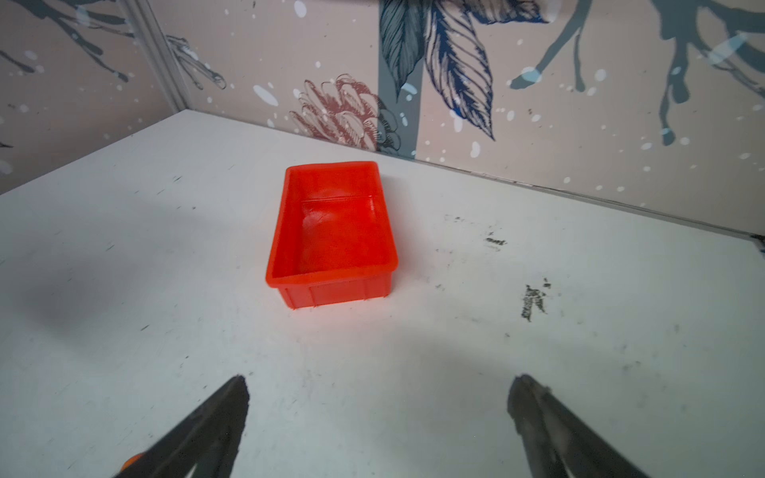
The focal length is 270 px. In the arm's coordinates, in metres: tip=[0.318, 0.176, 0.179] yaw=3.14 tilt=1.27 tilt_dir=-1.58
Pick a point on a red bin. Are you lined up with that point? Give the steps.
Red bin: pixel (333, 261)
Spot straight below the gripper: (373, 467)
Offset right in the image ≈ -0.054 m
Offset up in the image ≈ 0.198 m
Image right, in the arm's axes = (cos(yaw), sin(yaw)) = (cos(3.14), sin(3.14)) = (-1.000, 0.002)
Image up, in the arm's axes = (-sin(yaw), cos(yaw)) = (-0.002, -1.000)
Move = offset right × image right + offset up × image up = -0.054 × (-1.000, 0.002) + 0.198 × (-0.002, -1.000) = (0.054, -0.198) m
Target = tip + move = (0.318, 0.176) + (0.054, -0.198) = (0.372, -0.022) m
Distance to move = √(0.054² + (-0.198)²) = 0.205 m
Lined up (within 0.02 m)? 0.205 ≥ 0.02, so no
